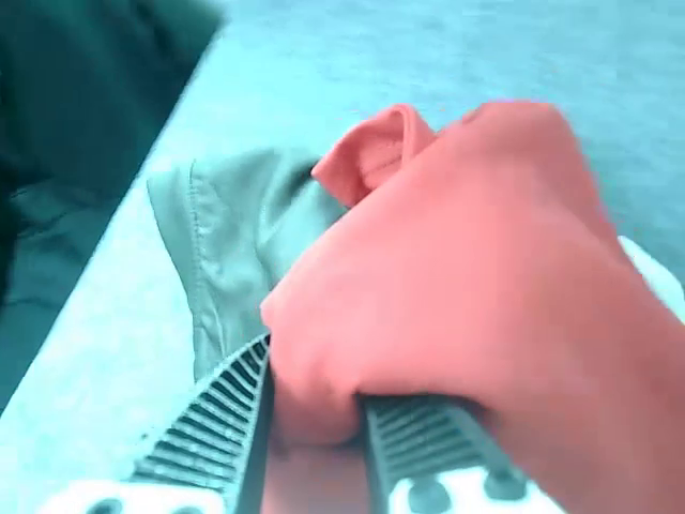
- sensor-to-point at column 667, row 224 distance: 32.0 cm
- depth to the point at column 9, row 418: 40.7 cm
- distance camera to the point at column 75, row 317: 42.4 cm
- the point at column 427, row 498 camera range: 7.5 cm
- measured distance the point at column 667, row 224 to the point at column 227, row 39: 42.2 cm
